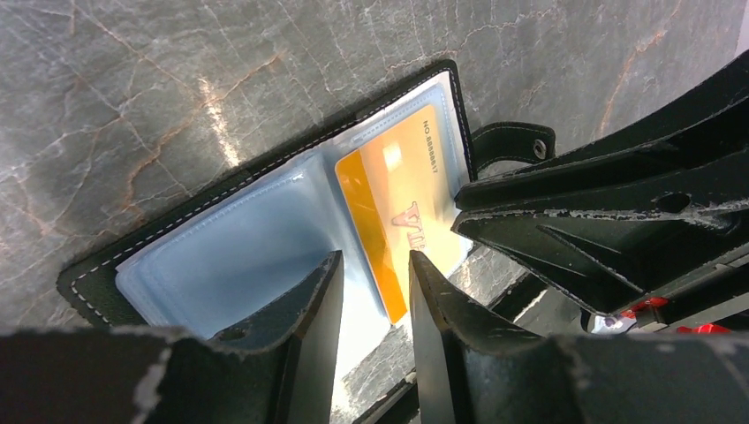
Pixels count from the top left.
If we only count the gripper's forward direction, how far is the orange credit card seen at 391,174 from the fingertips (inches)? 1.1
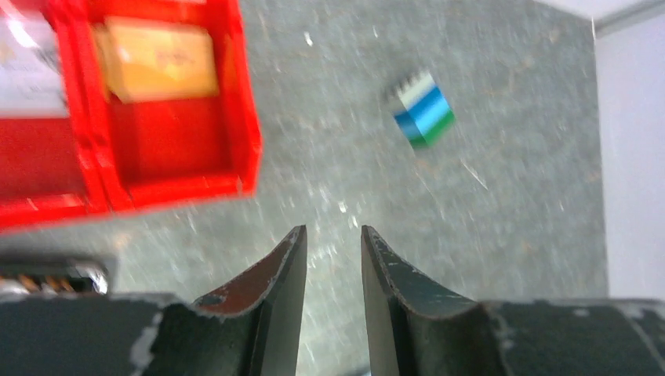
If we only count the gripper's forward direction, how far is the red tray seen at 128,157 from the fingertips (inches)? 5.6
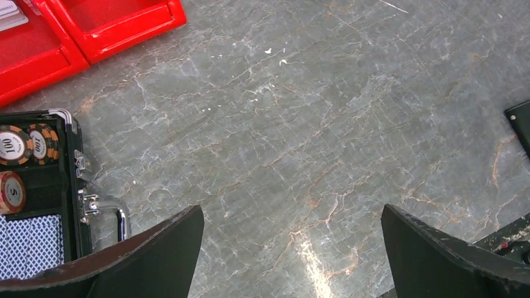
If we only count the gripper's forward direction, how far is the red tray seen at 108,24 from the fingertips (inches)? 10.1
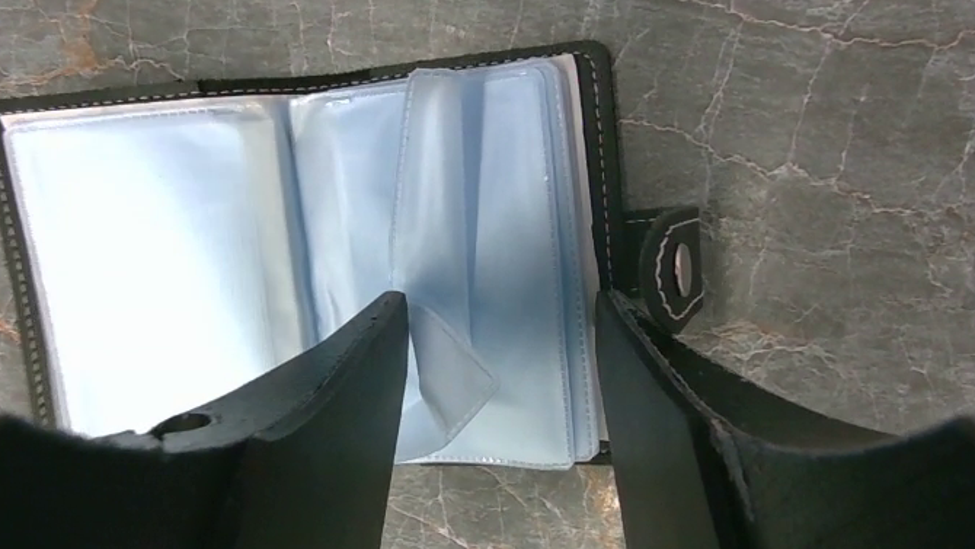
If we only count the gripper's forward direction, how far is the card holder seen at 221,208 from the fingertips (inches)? 0.8
